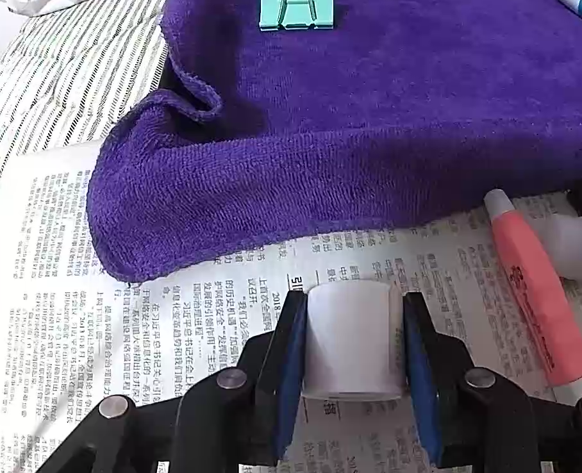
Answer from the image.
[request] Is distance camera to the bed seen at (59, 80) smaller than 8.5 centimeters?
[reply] no
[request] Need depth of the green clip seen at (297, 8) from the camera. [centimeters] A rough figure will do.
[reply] 19
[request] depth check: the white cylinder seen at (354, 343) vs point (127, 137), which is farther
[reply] point (127, 137)
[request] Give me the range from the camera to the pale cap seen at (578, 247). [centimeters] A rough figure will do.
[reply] 11
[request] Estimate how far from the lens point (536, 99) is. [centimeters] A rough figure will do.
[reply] 16
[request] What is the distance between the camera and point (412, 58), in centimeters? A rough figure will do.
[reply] 18
